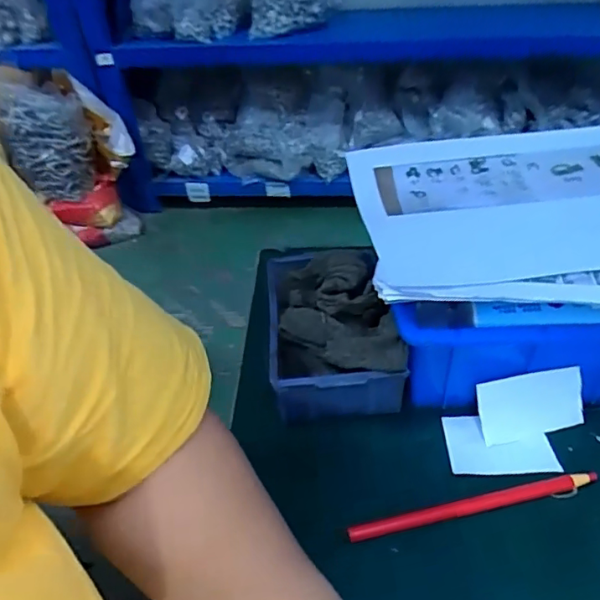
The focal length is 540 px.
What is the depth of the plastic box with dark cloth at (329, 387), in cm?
41.9
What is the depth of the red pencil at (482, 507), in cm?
34.4
